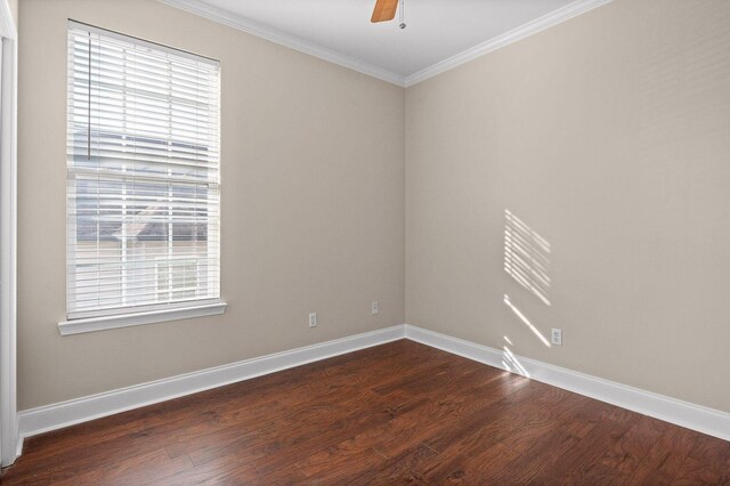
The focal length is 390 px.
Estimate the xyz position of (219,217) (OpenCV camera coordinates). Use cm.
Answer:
(-112, -20, 300)

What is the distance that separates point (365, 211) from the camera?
13.0 feet

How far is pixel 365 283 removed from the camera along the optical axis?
156 inches

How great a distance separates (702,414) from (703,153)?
1565mm

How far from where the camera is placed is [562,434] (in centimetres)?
230

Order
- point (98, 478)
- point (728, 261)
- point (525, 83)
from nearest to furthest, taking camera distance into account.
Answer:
point (98, 478), point (728, 261), point (525, 83)

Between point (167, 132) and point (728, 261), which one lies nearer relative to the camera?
point (728, 261)

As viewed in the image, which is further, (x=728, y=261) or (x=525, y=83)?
(x=525, y=83)

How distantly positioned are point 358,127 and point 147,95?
6.12 ft

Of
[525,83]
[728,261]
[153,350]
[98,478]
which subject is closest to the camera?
[98,478]

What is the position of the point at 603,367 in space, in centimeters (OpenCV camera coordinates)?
(170, 89, 277)

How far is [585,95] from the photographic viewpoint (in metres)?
2.83

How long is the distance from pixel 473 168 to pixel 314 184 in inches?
58.5

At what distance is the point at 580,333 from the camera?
2.89 metres

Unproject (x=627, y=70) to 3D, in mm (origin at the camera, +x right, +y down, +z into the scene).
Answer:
(1769, -1163, 2617)

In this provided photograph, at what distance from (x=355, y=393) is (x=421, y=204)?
2093 mm

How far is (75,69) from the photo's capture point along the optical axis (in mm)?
2430

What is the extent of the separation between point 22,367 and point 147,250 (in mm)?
944

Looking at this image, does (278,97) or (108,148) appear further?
(278,97)

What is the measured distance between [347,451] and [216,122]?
8.14 feet

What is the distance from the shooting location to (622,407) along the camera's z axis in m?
2.63

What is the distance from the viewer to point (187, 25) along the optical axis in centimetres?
283

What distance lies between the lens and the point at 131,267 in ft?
8.66
